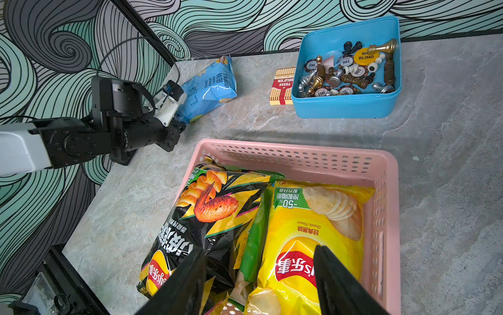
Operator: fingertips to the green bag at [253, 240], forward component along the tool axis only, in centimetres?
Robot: 12.3
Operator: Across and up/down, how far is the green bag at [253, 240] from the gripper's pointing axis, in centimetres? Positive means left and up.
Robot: 0.5, -13.7
